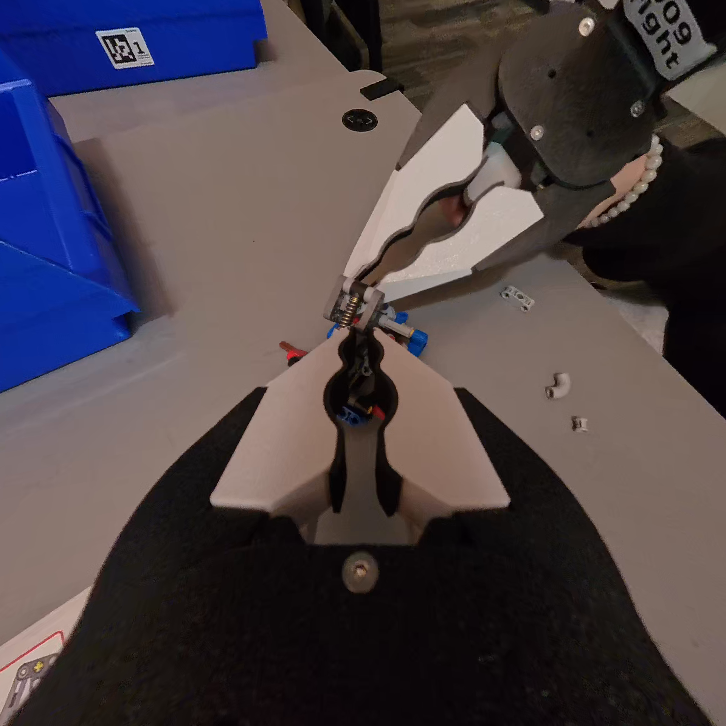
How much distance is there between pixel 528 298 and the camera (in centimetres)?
22.4

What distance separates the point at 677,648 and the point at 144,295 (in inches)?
14.65

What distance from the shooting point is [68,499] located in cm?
16.5

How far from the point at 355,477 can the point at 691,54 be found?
0.740 ft

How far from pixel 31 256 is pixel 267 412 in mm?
127

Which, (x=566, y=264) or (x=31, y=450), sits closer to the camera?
(x=31, y=450)

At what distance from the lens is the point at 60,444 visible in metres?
0.17

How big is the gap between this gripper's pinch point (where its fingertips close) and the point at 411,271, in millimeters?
40

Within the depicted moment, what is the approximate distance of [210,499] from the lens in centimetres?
6.5

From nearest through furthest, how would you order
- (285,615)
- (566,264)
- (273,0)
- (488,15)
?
(285,615) < (566,264) < (273,0) < (488,15)

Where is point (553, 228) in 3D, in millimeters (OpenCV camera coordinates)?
(91, -65, 146)

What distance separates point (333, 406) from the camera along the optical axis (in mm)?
100

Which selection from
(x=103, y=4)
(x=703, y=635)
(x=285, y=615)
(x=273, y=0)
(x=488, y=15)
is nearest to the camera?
(x=285, y=615)

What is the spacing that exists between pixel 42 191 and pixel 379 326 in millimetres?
300

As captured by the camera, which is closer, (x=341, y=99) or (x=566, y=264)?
(x=566, y=264)

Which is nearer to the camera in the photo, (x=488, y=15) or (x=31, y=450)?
(x=31, y=450)

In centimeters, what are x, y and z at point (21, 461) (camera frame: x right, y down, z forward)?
(-19.1, 5.5, 17.0)

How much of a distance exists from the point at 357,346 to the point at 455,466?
6.5cm

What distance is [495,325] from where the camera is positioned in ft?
0.72

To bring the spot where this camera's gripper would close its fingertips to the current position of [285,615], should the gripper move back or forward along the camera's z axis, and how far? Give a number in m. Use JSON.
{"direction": "back", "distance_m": 0.107}

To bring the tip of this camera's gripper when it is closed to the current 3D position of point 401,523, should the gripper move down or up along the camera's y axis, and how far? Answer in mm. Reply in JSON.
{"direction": "down", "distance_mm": 103}

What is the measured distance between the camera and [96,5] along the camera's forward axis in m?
0.29

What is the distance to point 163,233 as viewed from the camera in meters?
0.24

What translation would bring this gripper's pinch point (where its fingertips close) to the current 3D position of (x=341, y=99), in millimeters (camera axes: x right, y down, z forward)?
(-22, -257, 160)

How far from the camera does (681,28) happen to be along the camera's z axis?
107mm

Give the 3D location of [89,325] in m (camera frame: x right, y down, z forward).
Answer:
(-0.155, -0.021, 0.172)

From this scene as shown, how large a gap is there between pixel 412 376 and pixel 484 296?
15.9 centimetres
